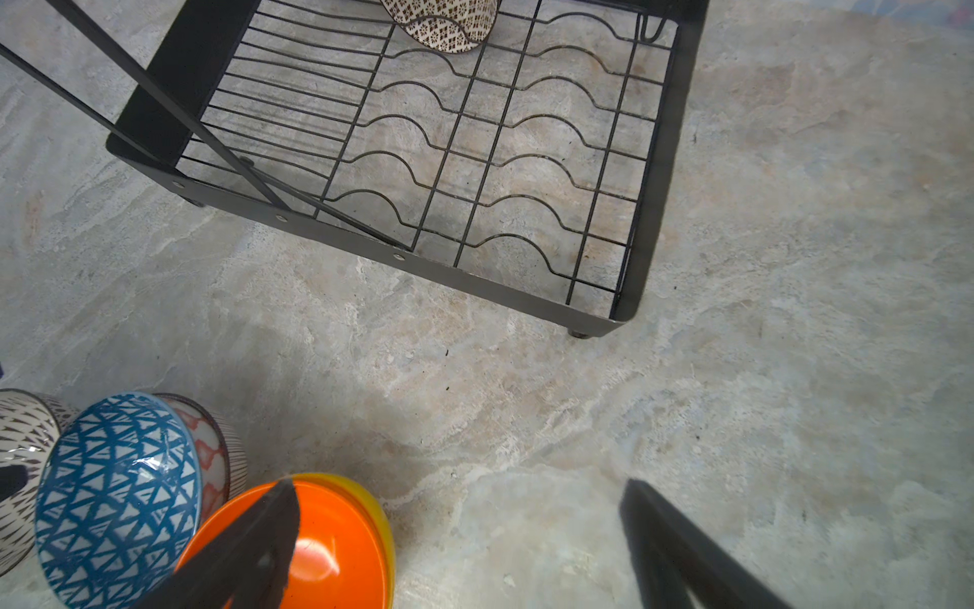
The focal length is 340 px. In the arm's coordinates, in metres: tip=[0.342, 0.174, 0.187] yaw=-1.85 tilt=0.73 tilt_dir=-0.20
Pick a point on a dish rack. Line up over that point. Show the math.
Dish rack: at (482, 168)
Spot straight below the gripper: (476, 437)
Gap right in the image ≈ 0.010 m
Gap up in the image ≈ 0.208 m
Image right, in the arm's axes = (cos(yaw), sin(yaw)) = (cos(-1.85), sin(-1.85)) = (-0.276, -0.961)
Image up, in the arm's axes = (-sin(yaw), cos(yaw)) = (0.961, -0.276)
Move = gap right × image right + gap up × image up = 0.010 × (-0.276, -0.961) + 0.208 × (0.961, -0.276) = (0.197, -0.067) m
Goal = tip + move = (0.342, 0.174) + (0.197, -0.067) = (0.539, 0.107) m
Length of the move = √(0.197² + (-0.067)²) = 0.208 m
Already lined up (within 0.02 m)? 0.208 ≥ 0.02, so no
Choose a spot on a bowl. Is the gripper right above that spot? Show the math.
Bowl: at (116, 521)
Spot straight below the gripper: (476, 437)
Gap right in the image ≈ -0.238 m
Gap up in the image ≈ -0.045 m
Image right, in the arm's axes = (cos(yaw), sin(yaw)) = (cos(-1.85), sin(-1.85)) = (-0.276, -0.961)
Image up, in the arm's axes = (-sin(yaw), cos(yaw)) = (0.961, -0.276)
Move = gap right × image right + gap up × image up = -0.238 × (-0.276, -0.961) + (-0.045) × (0.961, -0.276) = (0.022, 0.241) m
Goal = tip + move = (0.342, 0.174) + (0.022, 0.241) = (0.364, 0.415) m
Length of the move = √(0.022² + 0.241²) = 0.242 m
Lined up (within 0.02 m)? 0.242 ≥ 0.02, so no
